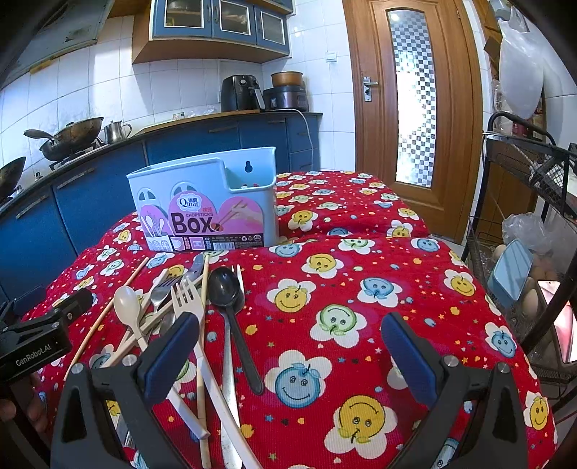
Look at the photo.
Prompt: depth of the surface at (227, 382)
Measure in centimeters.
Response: 11.4 centimeters

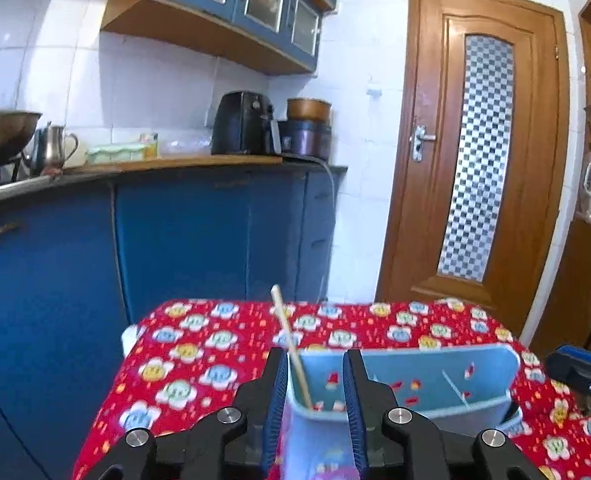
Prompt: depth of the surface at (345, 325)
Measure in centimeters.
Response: 42.7 centimeters

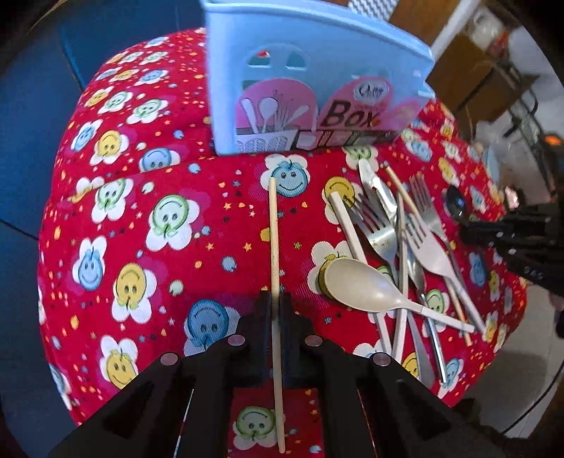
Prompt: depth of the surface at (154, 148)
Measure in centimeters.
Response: 15.4 centimeters

